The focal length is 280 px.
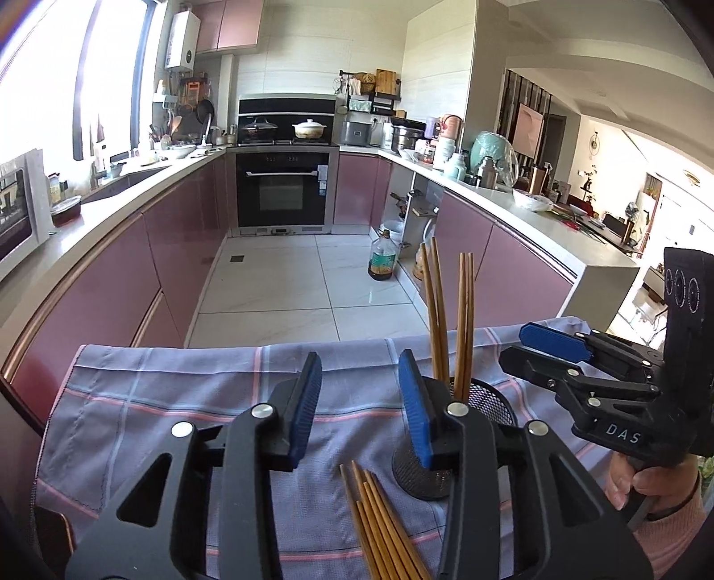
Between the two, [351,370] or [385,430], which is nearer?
[385,430]

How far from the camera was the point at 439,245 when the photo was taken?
1356 mm

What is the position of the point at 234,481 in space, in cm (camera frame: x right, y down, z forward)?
(-2.9, 4.5, 4.7)

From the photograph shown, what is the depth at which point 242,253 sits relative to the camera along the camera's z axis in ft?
6.558

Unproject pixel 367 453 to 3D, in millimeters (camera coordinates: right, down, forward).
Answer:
(9, 162, 234)

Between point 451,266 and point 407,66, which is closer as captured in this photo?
point 451,266

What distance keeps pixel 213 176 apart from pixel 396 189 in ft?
4.349

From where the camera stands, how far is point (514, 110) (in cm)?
258.2

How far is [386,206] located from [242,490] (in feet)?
7.100

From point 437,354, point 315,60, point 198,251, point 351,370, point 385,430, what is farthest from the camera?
point 315,60

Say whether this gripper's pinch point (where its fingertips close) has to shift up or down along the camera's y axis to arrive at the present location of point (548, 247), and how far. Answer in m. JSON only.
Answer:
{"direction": "up", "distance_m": 0.157}

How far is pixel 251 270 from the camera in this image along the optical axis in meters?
1.819

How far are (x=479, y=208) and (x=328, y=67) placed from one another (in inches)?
86.24

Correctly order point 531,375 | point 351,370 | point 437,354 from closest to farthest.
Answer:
point 531,375
point 437,354
point 351,370

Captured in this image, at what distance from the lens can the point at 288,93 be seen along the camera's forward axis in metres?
1.990

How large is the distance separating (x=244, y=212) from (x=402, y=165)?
1.338 meters

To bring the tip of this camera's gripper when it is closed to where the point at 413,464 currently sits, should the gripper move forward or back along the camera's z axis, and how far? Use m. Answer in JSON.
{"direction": "forward", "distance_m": 0.051}

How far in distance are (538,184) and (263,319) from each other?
1.577m

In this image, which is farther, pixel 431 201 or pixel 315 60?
pixel 315 60

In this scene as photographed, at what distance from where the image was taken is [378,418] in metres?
0.267

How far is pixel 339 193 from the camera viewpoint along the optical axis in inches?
87.91

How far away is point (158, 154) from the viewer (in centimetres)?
128.4

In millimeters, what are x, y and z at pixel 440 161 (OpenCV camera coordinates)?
(518, -807, 1562)

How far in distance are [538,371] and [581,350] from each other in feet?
0.181

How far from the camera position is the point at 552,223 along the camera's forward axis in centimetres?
83.4

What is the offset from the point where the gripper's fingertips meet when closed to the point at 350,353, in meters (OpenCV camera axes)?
(-0.011, 0.046, 0.207)

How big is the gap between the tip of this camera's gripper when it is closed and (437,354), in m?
0.085
